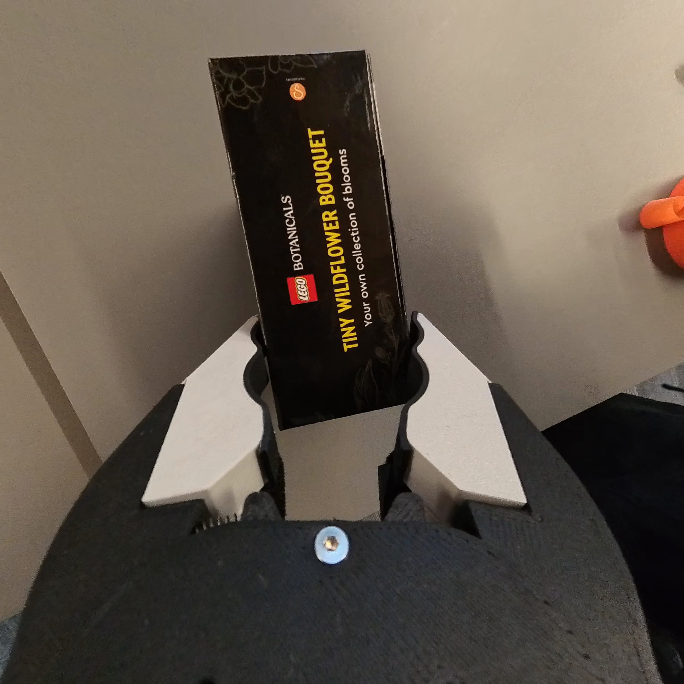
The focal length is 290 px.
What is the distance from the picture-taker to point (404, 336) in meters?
0.117

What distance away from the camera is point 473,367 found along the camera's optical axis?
0.318ft

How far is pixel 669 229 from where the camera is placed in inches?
10.20

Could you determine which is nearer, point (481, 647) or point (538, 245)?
point (481, 647)

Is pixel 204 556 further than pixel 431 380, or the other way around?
pixel 431 380

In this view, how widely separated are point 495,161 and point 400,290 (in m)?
0.202

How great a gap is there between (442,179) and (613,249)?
17.3 cm

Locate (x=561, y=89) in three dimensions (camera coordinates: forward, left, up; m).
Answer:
(0.242, -0.181, 0.209)

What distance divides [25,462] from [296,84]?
12.98 inches

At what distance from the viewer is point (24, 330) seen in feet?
0.722

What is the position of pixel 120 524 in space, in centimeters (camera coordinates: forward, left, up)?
(5.7, 4.3, -3.6)

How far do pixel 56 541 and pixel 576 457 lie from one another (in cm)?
37.1

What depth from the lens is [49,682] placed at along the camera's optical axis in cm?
3.8

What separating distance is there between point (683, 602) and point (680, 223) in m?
0.285

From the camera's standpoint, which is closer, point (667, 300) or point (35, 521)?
point (35, 521)

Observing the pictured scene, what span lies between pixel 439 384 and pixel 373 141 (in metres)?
0.093

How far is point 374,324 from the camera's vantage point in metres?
0.115

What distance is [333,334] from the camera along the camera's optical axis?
0.369 feet

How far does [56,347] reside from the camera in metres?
0.195

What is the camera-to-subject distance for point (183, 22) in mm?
193

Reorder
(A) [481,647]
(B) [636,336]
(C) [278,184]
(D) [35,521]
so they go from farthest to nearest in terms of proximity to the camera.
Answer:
(B) [636,336]
(D) [35,521]
(C) [278,184]
(A) [481,647]

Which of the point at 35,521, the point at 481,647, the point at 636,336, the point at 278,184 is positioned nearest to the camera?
the point at 481,647

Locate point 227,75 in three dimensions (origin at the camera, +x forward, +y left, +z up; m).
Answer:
(0.102, 0.040, 0.094)
